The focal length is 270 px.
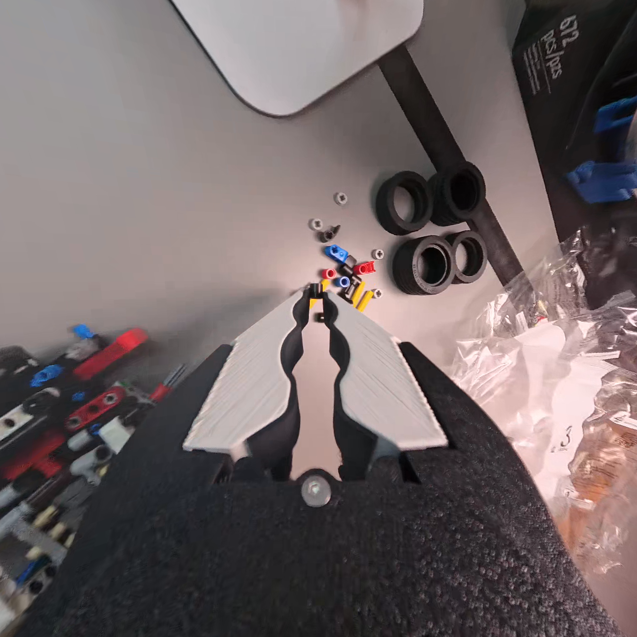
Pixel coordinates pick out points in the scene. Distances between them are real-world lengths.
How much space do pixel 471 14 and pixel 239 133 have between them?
0.740ft

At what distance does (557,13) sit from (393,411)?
335mm

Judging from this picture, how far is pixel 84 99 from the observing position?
132 mm

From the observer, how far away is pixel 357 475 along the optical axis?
19.5cm

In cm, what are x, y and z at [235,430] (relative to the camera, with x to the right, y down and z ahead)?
(-2.1, 2.8, 6.7)

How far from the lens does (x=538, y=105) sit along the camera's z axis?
0.24 m

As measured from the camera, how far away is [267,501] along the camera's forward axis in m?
0.05

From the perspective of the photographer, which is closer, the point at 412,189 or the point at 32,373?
the point at 32,373

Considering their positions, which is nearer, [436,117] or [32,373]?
[32,373]

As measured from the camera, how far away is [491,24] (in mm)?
225

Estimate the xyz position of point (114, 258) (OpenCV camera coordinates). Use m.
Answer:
(-0.108, -0.032, 0.141)

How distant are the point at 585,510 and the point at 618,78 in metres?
0.37

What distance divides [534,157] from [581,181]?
47mm

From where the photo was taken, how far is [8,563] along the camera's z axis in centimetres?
10.8

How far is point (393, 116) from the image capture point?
198 mm

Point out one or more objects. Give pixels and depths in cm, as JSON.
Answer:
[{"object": "chassis", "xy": [69, 396], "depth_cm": 12.3}]

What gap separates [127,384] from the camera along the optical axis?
0.436ft

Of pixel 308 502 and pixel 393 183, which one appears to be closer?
pixel 308 502
